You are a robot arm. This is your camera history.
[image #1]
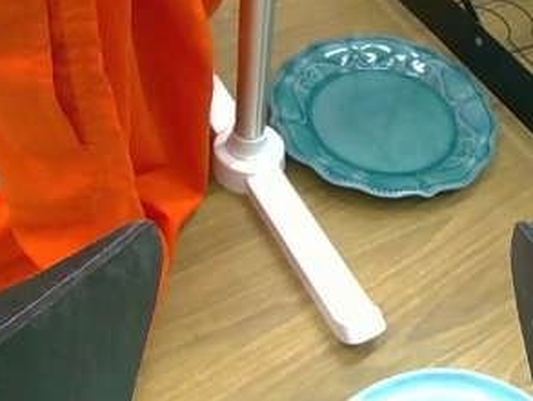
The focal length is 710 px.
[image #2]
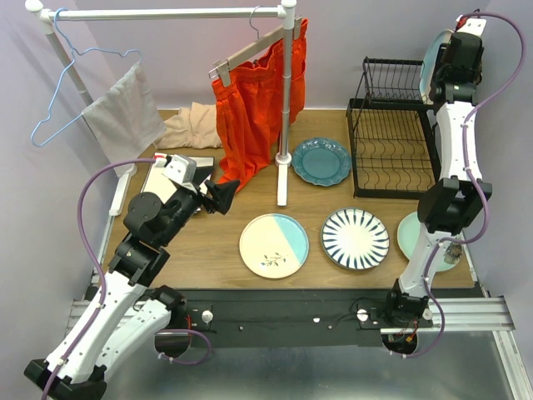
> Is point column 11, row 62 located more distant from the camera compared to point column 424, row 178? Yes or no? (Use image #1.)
no
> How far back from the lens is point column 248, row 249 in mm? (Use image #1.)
about 546 mm
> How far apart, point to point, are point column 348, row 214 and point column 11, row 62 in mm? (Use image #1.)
about 337 mm
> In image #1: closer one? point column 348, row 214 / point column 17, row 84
point column 17, row 84
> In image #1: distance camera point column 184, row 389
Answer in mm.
about 475 mm
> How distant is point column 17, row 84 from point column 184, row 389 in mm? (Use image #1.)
about 251 mm
